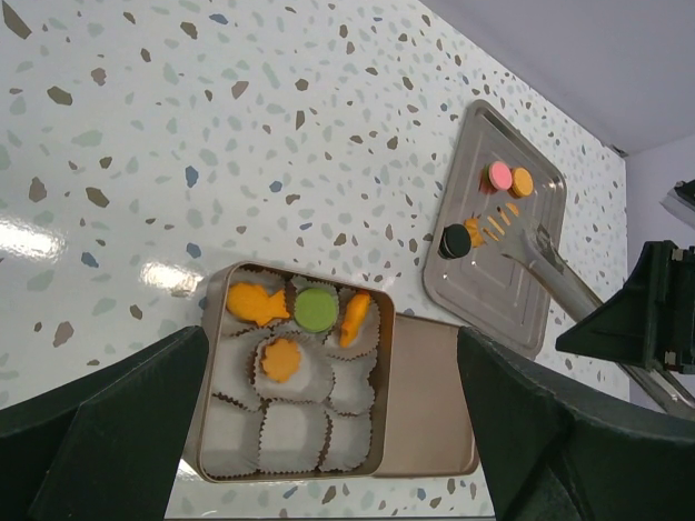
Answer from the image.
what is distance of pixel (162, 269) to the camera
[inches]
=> I'd say 15.6 inches.
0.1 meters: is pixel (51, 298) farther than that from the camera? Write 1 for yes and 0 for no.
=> 1
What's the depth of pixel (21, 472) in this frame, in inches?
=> 2.6 inches or so.
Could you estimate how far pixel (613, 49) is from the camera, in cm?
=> 70.5 centimeters or so.
